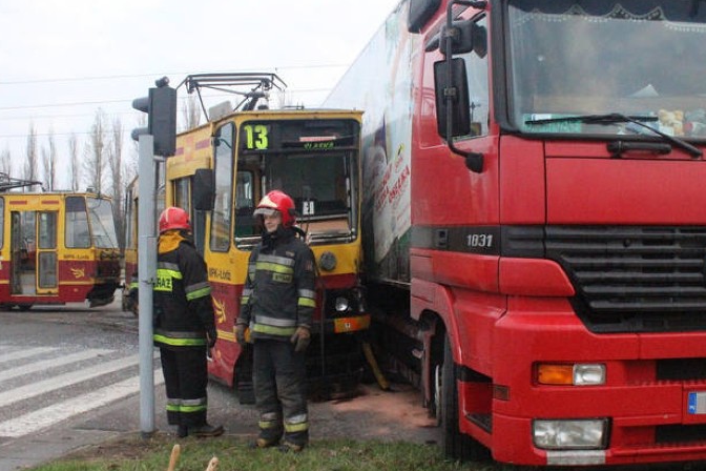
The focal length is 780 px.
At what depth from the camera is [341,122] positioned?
24.8 feet

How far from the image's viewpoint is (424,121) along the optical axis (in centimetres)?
529

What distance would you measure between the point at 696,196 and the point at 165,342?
3.98 metres

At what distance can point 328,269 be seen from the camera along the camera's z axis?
24.1 ft

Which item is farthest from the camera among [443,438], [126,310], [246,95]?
[126,310]

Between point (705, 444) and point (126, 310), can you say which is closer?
point (705, 444)

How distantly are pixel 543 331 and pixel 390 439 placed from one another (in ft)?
7.92

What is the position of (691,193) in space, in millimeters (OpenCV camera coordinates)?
(1684, -206, 3912)

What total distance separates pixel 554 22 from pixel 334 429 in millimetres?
3711

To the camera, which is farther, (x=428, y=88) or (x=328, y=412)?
(x=328, y=412)

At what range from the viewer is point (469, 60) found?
14.8 ft

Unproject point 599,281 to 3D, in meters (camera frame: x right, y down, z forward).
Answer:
(1.21, 0.23, 3.87)

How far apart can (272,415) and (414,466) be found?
1.20 m

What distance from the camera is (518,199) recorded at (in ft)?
12.8

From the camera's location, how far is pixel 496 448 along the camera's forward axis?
405 centimetres

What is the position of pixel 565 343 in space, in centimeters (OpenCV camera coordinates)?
(104, 53, 385)

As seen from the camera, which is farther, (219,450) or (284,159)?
(284,159)

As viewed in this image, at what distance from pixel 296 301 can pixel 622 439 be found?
8.47 feet

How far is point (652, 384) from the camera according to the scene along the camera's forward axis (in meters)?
3.94

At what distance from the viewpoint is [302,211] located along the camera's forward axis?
24.8 feet

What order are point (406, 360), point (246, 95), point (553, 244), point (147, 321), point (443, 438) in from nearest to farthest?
point (553, 244) < point (443, 438) < point (147, 321) < point (406, 360) < point (246, 95)

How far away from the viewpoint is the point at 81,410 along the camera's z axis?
7525mm

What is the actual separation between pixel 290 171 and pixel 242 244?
0.88 meters
